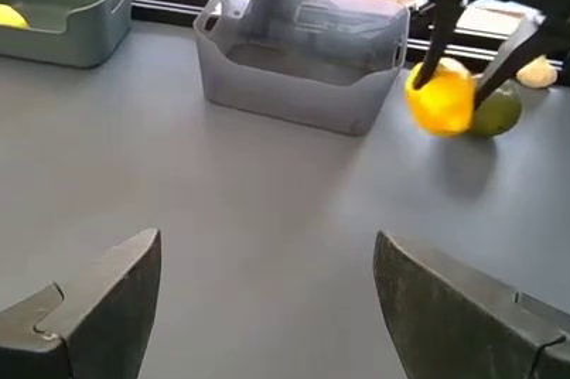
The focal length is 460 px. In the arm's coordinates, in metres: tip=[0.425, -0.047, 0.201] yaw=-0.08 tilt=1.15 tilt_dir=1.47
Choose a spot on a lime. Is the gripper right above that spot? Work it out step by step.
Lime: at (498, 116)
Going straight down, the gripper lands: below the picture
Offset right in the picture ≈ 0.258 m
Offset up in the picture ≈ 0.281 m
Picture right, in the arm's axes = (cos(yaw), sin(yaw)) = (cos(-0.08), sin(-0.08)) = (0.997, -0.080)
Picture up, in the arm's axes = (-sin(yaw), cos(yaw)) = (0.080, 0.997)
Move = offset right · picture right + offset up · picture up = 0.258 · (0.997, -0.080) + 0.281 · (0.080, 0.997) = (0.280, 0.260) m
Goal = tip + move = (0.425, -0.047) + (0.280, 0.260) = (0.705, 0.213) m
Distance to move = √(0.280² + 0.260²) = 0.382 m
Lined up (within 0.02 m)? 0.382 ≥ 0.02, so no
